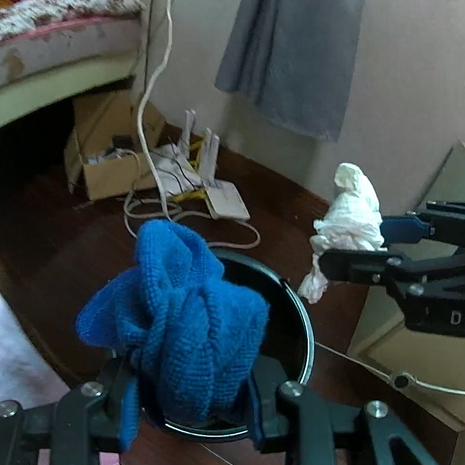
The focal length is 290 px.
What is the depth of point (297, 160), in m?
0.764
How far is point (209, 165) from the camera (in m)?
0.797
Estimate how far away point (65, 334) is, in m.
0.537
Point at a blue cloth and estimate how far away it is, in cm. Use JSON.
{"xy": [190, 329], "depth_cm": 8.0}
